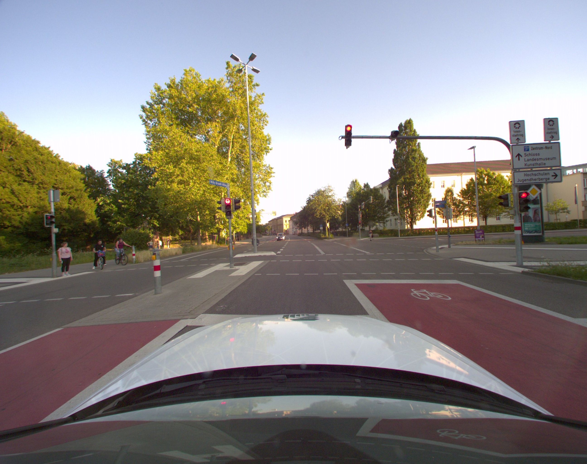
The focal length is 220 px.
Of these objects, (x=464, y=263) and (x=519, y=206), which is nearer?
(x=464, y=263)

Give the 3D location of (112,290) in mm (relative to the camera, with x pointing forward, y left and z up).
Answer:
(7092, 5984, -1899)

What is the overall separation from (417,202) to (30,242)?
54.5 meters

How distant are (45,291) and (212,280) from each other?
5.96 metres

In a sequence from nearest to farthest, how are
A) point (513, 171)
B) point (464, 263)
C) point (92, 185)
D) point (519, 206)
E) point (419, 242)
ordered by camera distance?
point (513, 171)
point (464, 263)
point (519, 206)
point (419, 242)
point (92, 185)

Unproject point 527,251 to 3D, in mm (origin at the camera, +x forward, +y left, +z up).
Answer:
(12231, -12795, -1157)

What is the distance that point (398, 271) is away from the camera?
26.8ft

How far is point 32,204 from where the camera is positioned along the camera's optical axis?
79.7ft

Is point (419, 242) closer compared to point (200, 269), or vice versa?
point (200, 269)

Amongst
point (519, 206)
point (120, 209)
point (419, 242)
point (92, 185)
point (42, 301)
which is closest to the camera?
point (42, 301)

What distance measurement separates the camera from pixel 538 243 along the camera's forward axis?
1613 centimetres

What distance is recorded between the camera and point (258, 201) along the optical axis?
3984cm

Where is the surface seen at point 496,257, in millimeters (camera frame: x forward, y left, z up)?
(11189, -10121, -1322)

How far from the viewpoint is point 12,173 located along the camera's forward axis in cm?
2943

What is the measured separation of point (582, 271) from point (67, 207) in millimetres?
42697

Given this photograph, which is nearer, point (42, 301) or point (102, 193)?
point (42, 301)

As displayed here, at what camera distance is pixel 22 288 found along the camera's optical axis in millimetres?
8767

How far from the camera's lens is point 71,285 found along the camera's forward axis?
338 inches

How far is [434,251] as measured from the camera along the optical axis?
49.6 feet

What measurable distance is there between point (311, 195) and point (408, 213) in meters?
20.4

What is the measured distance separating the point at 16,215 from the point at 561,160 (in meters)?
44.0

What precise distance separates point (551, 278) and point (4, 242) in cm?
4152

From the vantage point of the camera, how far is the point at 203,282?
7.15 meters
